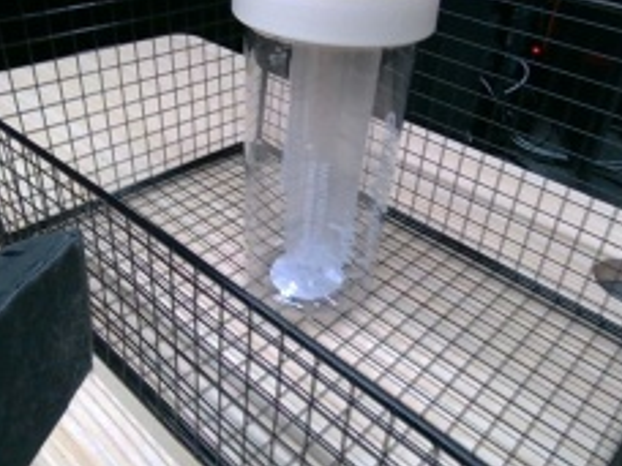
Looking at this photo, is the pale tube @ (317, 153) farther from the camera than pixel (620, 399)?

No

